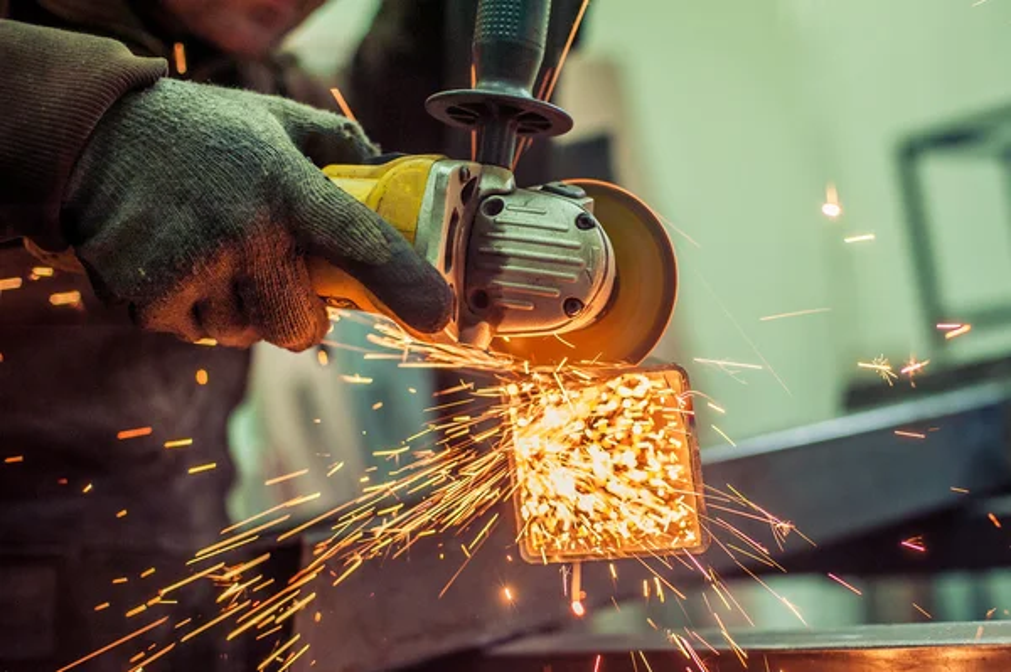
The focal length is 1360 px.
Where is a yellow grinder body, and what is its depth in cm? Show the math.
Pixel: (523, 260)
Endpoints: (327, 176), (671, 304)
Size in pixels = √((671 − 327)² + (304 − 176)²) = 367 px
Real size ≈ 16.0 cm
Depth = focal length × real size ÷ size in pixels = 1360 × 16.0 ÷ 367 = 59.3 cm
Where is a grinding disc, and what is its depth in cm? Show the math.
Pixel: (629, 293)
Endpoints: (585, 359), (652, 211)
Size in pixels = √((652 − 585)² + (359 − 211)²) = 162 px
Real size ≈ 7.8 cm
Depth = focal length × real size ÷ size in pixels = 1360 × 7.8 ÷ 162 = 65.5 cm
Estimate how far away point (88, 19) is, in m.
0.714
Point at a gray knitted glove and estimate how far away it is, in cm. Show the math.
Pixel: (233, 218)
Endpoints: (74, 170), (449, 292)
Size in pixels = √((449 − 74)² + (292 − 170)²) = 394 px
Real size ≈ 16.1 cm
Depth = focal length × real size ÷ size in pixels = 1360 × 16.1 ÷ 394 = 55.6 cm
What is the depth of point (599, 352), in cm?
66.0
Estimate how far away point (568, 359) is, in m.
0.671
